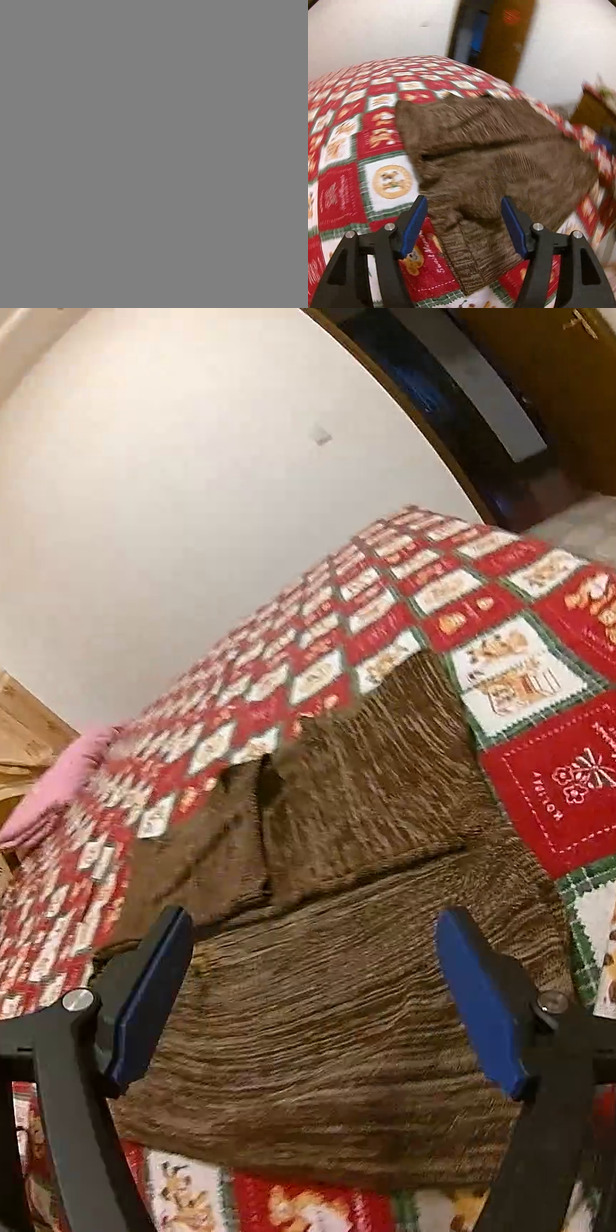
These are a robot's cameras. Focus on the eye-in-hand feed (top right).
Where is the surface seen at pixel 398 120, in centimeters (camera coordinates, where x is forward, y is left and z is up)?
(25.1, 12.0, 6.3)

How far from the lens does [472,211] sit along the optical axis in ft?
0.524

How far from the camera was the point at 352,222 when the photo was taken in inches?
4.61

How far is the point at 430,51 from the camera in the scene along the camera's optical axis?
5.862ft

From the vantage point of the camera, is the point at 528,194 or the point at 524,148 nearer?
the point at 528,194

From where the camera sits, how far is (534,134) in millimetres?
310

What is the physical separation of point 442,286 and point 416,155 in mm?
173

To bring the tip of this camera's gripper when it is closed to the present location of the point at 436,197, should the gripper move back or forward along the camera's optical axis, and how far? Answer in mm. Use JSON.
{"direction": "forward", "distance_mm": 35}

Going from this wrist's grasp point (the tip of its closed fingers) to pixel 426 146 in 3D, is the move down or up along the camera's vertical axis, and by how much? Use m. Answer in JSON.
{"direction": "up", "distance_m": 0.056}

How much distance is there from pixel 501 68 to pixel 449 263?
2.718 m

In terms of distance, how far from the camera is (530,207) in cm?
17.6

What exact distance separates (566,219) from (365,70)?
103.9 centimetres

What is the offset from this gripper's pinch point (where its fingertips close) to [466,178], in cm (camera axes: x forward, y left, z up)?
(6.5, -0.5, 0.9)

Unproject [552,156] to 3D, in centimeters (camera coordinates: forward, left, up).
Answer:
(26.9, -19.5, -0.2)

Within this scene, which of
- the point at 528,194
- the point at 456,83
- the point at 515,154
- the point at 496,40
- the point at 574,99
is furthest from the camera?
the point at 496,40

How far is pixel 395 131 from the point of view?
0.786ft

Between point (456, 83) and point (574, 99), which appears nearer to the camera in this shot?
point (456, 83)

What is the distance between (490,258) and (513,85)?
262.4 centimetres

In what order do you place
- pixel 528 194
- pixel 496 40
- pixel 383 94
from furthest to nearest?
pixel 496 40
pixel 383 94
pixel 528 194

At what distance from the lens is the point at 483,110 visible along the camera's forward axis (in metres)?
0.331

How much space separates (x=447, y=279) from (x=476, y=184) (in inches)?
4.92

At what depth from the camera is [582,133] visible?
1.332ft

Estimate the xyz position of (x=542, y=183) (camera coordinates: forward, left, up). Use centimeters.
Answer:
(21.2, -13.4, -4.8)

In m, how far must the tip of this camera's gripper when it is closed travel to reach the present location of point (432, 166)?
0.079

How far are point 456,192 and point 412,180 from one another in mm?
59

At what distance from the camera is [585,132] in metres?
0.410

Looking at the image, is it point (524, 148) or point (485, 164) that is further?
point (524, 148)
